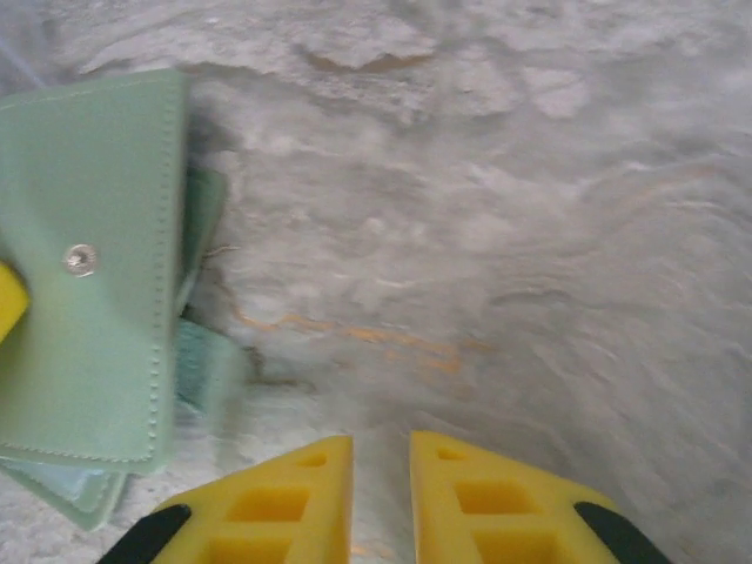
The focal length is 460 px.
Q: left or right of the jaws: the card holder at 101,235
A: left
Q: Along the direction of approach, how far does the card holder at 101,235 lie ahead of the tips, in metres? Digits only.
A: 0.049
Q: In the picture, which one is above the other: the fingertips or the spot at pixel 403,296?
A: the spot at pixel 403,296
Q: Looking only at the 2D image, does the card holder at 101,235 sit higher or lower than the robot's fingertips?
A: higher
